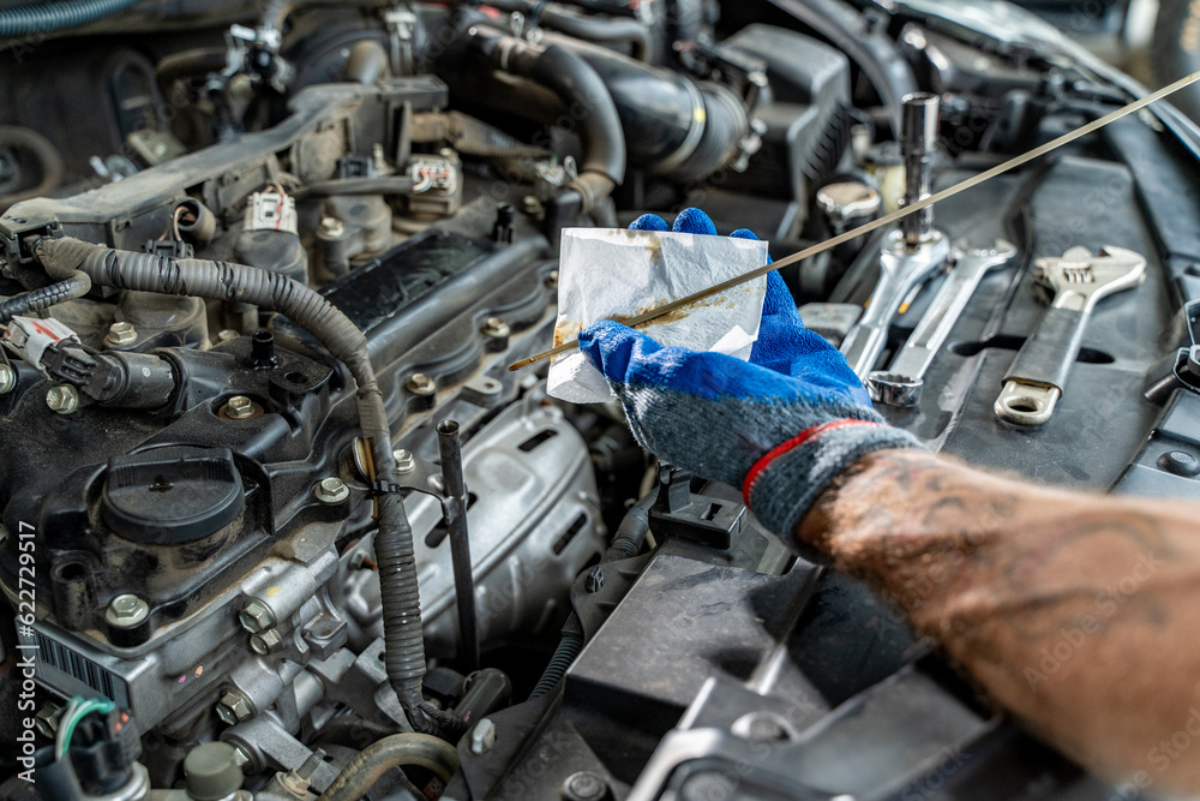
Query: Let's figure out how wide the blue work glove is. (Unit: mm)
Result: Just about 103 mm.
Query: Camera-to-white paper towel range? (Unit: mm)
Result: Roughly 850 mm from the viewpoint.
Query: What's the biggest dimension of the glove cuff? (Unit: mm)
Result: Probably 81 mm.
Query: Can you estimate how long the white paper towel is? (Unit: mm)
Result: I make the white paper towel about 129 mm.
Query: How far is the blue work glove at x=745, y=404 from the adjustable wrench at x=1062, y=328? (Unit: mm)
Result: About 410 mm apart.
